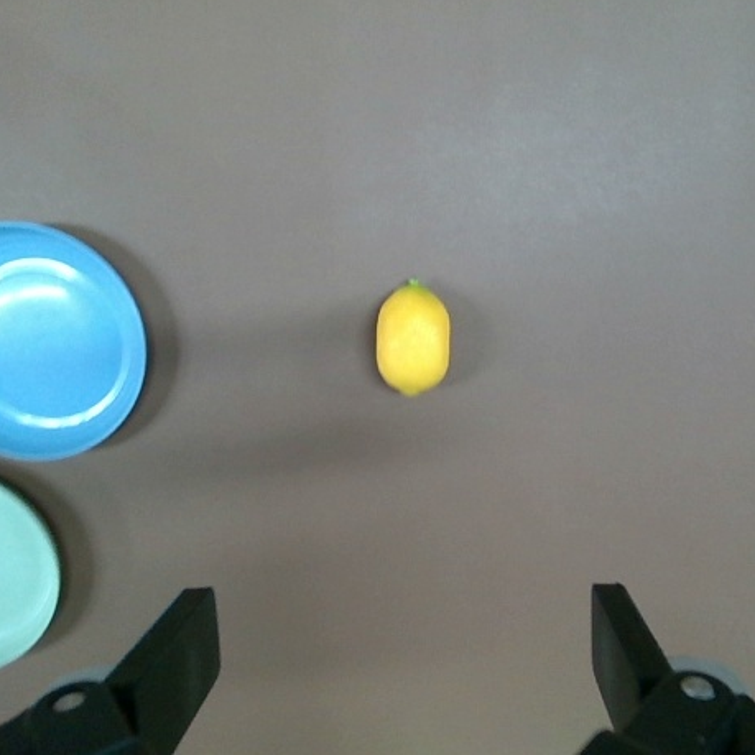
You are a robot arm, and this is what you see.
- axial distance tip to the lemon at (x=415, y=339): 34 cm
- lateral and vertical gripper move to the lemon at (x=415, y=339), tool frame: left: 1 cm, up: 4 cm
